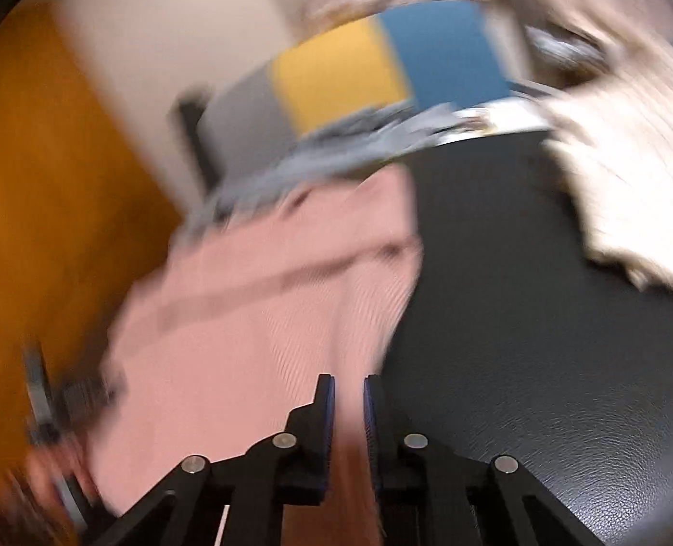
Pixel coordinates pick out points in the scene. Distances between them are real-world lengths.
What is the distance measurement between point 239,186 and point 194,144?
427 mm

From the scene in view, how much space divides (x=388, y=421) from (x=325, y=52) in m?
1.089

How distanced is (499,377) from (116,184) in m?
1.616

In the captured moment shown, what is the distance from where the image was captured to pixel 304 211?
1.217 ft

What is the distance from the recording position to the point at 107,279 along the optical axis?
0.996 metres

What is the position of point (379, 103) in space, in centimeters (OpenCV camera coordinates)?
(13.7, -56.5, 85.9)

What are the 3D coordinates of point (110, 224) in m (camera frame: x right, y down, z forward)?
(-1.038, -0.256, 1.062)

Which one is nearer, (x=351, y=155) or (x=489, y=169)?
(x=489, y=169)

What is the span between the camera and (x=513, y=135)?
39.0cm

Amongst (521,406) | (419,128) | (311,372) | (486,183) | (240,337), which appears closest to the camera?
(521,406)

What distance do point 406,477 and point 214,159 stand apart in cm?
126.1

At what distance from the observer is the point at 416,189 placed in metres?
0.362

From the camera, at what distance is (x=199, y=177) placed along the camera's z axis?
1194 millimetres

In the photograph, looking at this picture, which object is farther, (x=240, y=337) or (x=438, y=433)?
(x=240, y=337)

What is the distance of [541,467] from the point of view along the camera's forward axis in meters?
0.098

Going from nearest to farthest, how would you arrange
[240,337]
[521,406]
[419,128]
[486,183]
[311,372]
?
[521,406], [311,372], [240,337], [486,183], [419,128]

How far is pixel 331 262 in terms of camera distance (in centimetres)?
26.3

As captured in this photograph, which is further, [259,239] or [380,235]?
[259,239]

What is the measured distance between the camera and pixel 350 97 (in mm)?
868

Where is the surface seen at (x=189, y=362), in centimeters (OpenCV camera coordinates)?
(-14.6, 8.5, 25.6)

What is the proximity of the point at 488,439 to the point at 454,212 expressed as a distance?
9.07 inches

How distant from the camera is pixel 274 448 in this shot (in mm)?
72

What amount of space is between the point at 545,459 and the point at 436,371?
9.0 centimetres
